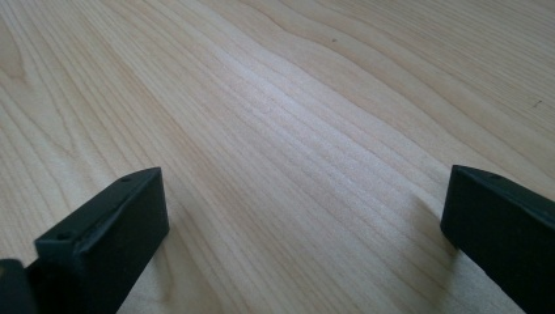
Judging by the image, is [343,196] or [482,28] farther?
[482,28]

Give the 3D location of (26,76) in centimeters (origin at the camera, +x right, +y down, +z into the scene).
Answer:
(-13.8, -4.4, 15.6)

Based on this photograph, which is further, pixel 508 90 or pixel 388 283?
pixel 508 90

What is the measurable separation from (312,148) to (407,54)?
72 millimetres

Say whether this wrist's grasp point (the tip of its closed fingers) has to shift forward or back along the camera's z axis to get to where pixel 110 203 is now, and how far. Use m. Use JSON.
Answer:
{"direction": "back", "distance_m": 0.046}

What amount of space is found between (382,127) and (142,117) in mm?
111

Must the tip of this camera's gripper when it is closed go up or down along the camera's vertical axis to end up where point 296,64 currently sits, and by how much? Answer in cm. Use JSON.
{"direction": "up", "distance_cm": 5.3}

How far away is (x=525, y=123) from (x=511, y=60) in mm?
37

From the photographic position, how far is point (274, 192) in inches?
4.46

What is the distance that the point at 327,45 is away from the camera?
0.483 feet

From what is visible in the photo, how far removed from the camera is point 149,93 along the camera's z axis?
14.2 cm

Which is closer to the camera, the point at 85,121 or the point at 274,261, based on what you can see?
the point at 274,261

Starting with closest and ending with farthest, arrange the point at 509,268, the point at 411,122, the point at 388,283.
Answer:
the point at 509,268 → the point at 388,283 → the point at 411,122

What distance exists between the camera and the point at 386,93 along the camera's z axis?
13.1 cm

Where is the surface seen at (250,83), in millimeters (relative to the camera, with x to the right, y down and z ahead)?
(-13, -36, 139)

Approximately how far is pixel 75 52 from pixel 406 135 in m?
0.184

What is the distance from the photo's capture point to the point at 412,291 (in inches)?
3.72

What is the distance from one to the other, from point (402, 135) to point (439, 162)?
1.8cm

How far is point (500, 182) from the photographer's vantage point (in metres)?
0.072

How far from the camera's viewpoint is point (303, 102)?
132 mm

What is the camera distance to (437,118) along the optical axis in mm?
123

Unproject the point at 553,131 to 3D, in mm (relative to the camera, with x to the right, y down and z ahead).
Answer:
(114, -10, 117)

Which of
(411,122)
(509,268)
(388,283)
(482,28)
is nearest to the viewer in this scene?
(509,268)

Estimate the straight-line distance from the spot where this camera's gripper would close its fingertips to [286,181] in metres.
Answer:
0.007

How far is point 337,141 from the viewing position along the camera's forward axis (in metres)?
0.121

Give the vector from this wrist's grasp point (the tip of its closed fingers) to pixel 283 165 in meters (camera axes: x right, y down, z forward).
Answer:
(-0.006, -0.003, 0.006)

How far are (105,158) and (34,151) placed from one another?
0.036 metres
